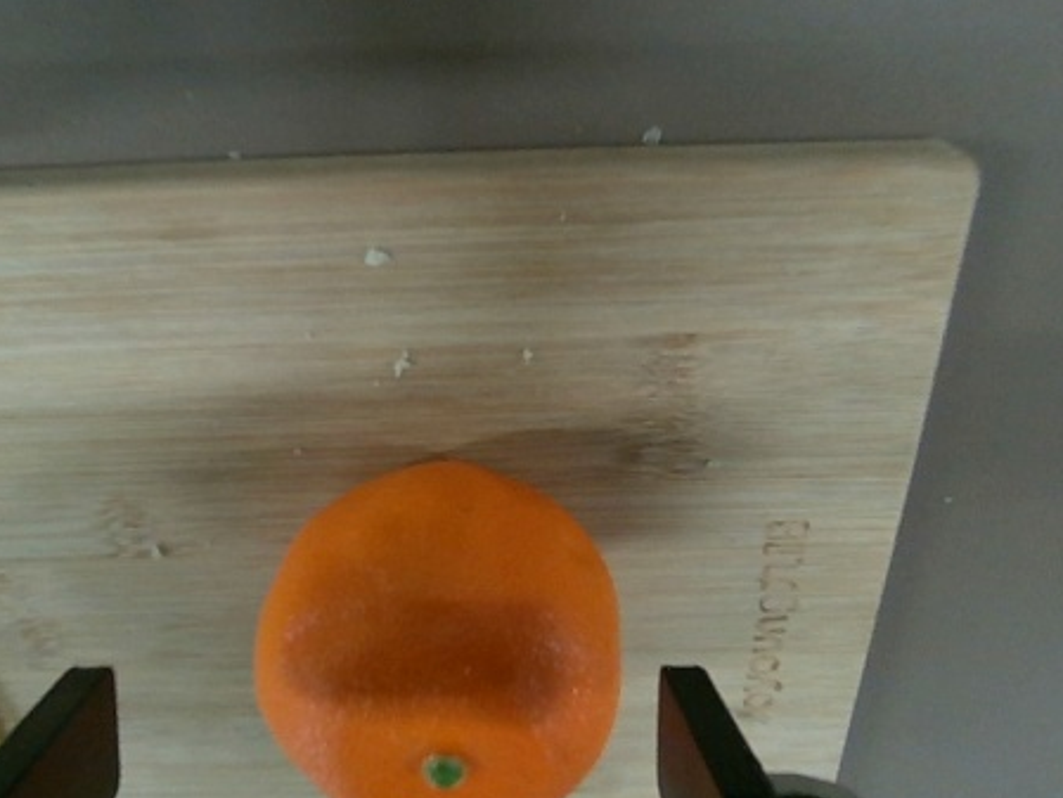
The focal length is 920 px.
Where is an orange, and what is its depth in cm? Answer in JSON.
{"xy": [436, 635], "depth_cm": 15.8}
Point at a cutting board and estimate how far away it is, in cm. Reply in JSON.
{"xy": [117, 375], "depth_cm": 19.2}
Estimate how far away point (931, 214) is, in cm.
17.4
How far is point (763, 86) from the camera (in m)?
0.175
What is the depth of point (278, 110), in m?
0.179
